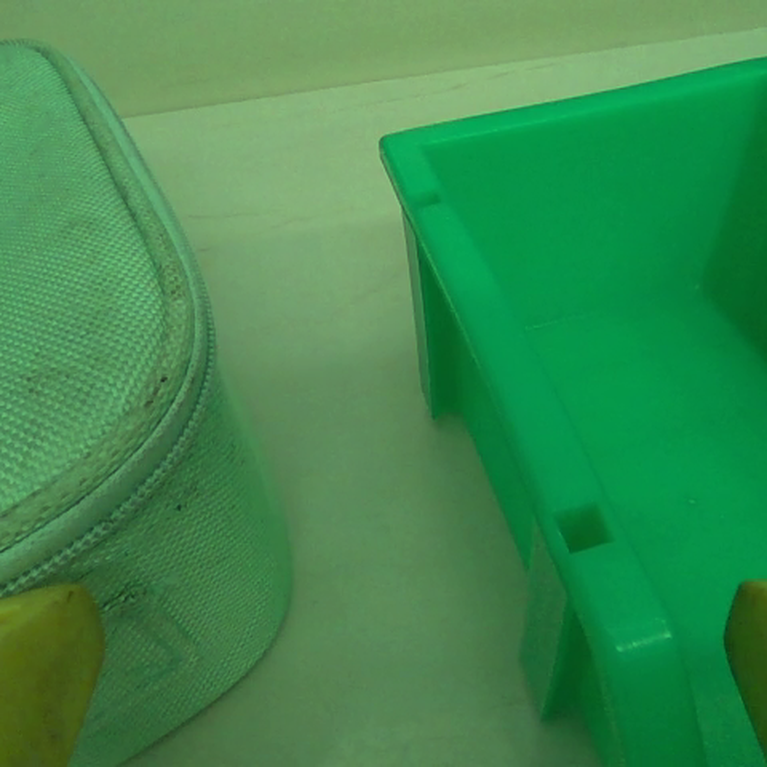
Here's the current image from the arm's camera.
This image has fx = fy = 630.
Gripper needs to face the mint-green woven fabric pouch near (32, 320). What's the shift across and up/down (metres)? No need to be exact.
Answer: Left by 0.07m, up by 0.03m
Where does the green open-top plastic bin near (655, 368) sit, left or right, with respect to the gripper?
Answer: Right
